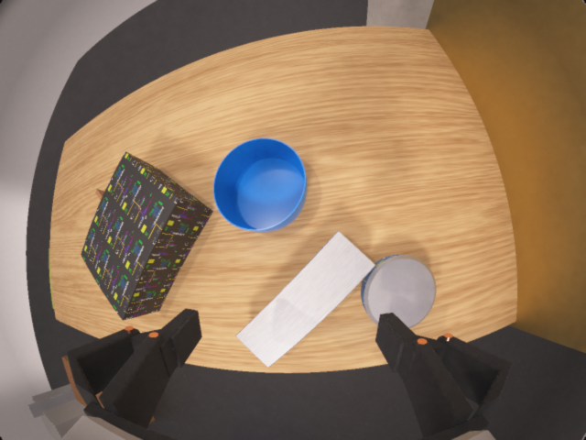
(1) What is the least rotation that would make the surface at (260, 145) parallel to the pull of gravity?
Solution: Approximately 3°
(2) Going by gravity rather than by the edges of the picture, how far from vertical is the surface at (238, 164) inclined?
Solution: Approximately 6°
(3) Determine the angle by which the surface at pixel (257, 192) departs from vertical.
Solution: Approximately 90°
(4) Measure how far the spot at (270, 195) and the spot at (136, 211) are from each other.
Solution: Approximately 17.0 centimeters
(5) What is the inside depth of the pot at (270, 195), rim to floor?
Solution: Approximately 4.7 centimeters
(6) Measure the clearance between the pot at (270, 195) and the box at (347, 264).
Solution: Approximately 4.5 centimeters
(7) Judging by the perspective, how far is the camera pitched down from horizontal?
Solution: Approximately 77°
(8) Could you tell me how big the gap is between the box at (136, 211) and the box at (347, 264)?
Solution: Approximately 12.6 centimeters
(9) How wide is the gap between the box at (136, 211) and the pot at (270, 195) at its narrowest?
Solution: Approximately 2.8 centimeters
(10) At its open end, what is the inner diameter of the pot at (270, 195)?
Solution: Approximately 10.3 centimeters
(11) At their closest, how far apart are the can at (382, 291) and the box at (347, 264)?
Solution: Approximately 0.5 centimeters
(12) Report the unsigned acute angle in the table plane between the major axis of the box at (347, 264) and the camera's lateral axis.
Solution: Approximately 46°
